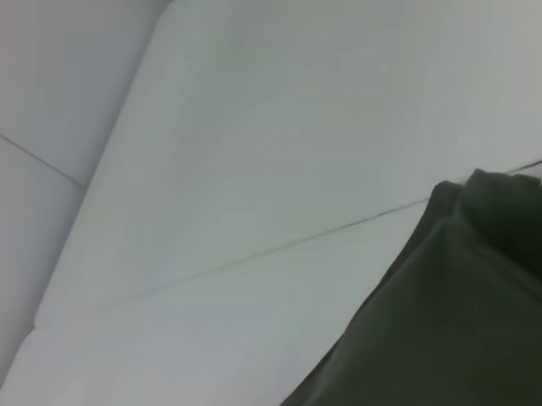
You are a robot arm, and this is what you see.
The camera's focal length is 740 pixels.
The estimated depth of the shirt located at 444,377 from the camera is 40.0cm.
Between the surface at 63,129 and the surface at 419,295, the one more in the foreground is the surface at 419,295.
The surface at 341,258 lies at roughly 52.5cm from the camera.
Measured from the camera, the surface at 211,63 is 92.7cm away.
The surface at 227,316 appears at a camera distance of 59.8cm.
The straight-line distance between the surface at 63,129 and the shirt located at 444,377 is 78.3cm.
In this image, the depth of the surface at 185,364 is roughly 60.7cm.
